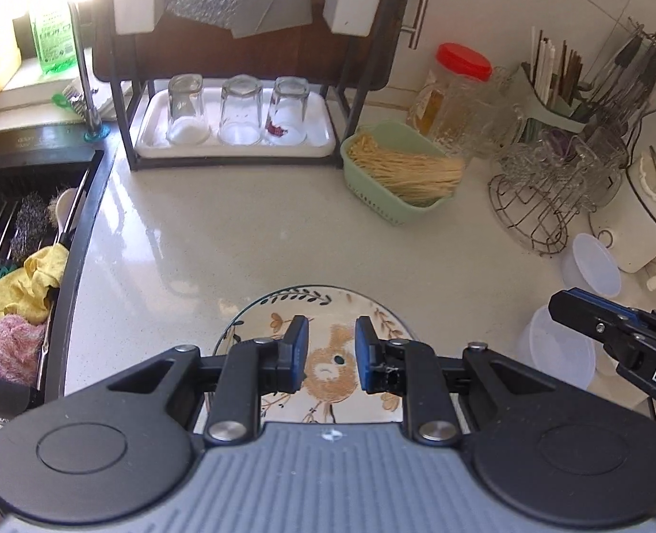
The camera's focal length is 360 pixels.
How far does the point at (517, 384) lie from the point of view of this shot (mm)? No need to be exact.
82 mm
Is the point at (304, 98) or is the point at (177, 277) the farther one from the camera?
the point at (304, 98)
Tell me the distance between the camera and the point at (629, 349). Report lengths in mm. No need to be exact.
112 mm
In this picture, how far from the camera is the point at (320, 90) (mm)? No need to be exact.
532 mm
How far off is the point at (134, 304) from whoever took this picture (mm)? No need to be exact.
326 mm
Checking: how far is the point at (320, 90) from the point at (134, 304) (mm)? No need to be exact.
429 mm
